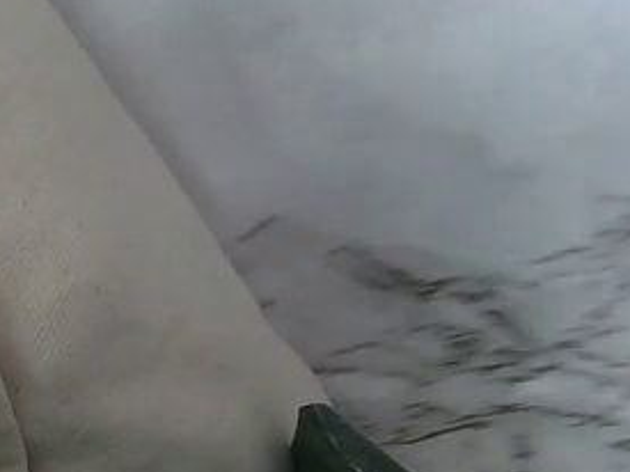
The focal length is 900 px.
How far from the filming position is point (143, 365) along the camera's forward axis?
13.3 cm

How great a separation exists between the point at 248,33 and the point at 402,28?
2.8 cm

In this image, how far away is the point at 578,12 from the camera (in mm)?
162

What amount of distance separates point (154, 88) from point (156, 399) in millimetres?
68

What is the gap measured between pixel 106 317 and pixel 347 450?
41mm

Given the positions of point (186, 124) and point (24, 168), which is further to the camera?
point (186, 124)

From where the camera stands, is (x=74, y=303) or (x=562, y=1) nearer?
(x=74, y=303)

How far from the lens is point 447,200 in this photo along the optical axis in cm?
17.1

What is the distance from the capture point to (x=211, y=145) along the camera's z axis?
0.176 metres

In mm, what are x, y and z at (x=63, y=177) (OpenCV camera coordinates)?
(-39, -9, 136)

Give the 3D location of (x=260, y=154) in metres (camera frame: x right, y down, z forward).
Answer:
(-0.011, -0.015, 0.175)

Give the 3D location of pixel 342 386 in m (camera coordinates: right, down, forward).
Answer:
(0.005, 0.030, 0.181)

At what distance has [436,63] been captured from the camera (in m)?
0.167

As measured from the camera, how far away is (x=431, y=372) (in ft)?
0.585

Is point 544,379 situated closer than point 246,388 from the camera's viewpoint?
No

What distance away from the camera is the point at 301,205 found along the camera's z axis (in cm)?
17.5

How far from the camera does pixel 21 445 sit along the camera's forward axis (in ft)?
0.397

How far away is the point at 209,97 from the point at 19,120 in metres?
0.047

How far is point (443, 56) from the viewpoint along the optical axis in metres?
0.166

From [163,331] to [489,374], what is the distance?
6.9 cm

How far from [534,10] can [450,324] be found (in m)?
0.057
